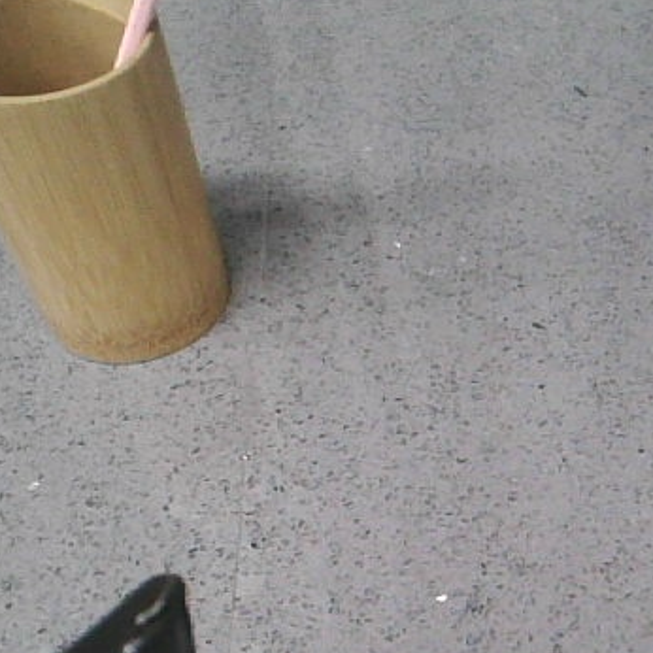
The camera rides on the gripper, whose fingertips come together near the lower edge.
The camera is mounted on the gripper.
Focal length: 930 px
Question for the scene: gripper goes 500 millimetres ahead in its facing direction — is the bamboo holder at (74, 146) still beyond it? no
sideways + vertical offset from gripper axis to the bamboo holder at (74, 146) Move 12.1 centimetres left and 3.6 centimetres up.
